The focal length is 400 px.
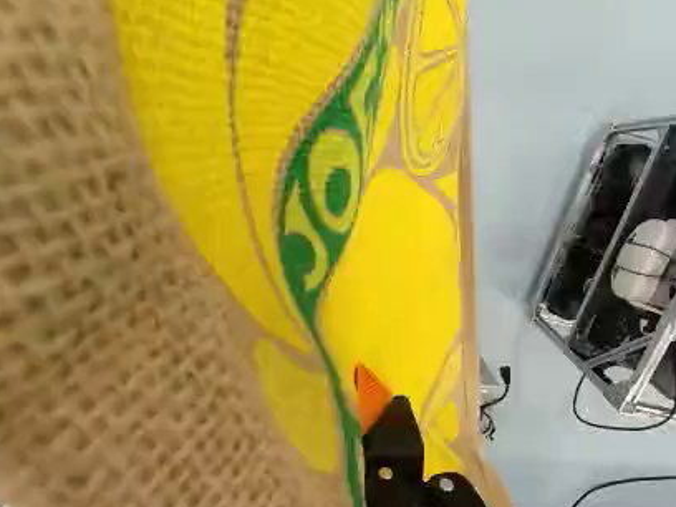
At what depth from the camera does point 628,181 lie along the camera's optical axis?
1.024m

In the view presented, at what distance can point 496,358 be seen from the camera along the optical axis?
1262mm

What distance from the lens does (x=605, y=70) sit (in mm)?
1079

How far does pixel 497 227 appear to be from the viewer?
117.8 cm

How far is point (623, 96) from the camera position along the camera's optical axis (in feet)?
3.569

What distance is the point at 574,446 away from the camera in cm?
131.7

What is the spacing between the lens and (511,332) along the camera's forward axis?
1241 millimetres

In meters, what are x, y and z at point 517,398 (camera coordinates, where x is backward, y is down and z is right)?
(-1.292, 0.500, 0.624)

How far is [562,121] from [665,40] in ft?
0.982

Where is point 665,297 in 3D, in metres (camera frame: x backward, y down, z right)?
(-0.732, 0.083, 0.630)

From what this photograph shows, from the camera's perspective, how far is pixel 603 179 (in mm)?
1074

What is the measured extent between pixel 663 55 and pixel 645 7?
0.413ft

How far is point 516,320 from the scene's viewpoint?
1231 mm

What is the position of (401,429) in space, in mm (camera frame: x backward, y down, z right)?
(-136, 64, 23)

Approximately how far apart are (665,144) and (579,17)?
439 mm

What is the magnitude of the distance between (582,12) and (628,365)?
0.874m
